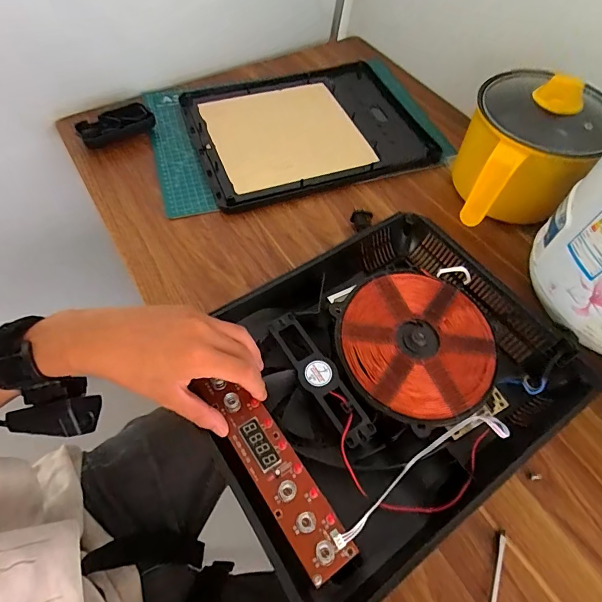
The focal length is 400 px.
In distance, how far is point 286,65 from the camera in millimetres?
763

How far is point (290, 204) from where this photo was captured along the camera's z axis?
1.774 ft

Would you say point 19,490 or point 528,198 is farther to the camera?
point 528,198

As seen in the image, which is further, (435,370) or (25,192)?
(25,192)

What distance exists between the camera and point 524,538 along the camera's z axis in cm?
34.7

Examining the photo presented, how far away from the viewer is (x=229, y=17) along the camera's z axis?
0.77 m

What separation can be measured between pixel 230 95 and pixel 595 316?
0.61 m

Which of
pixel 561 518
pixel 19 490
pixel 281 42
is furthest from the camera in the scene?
pixel 281 42

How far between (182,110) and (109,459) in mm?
532

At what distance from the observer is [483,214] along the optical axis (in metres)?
0.50

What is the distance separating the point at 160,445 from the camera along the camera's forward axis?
53.9 centimetres

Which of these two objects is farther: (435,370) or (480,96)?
(480,96)

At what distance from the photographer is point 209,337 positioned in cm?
31.6

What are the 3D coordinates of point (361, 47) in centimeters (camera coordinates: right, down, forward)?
(12.3, -51.2, 81.7)

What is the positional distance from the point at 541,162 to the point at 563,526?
369 mm

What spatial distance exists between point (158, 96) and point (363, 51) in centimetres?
42.2

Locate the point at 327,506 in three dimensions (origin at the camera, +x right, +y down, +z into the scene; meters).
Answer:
(0.020, 0.160, 0.315)

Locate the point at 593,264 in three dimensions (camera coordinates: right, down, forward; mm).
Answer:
(279, -35, 385)

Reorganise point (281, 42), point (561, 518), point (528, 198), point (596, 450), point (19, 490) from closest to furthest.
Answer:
point (19, 490)
point (561, 518)
point (596, 450)
point (528, 198)
point (281, 42)

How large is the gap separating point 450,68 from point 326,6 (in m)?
0.53

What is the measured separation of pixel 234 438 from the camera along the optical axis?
33.6cm

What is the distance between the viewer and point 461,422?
370 millimetres

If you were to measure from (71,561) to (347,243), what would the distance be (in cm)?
37.5
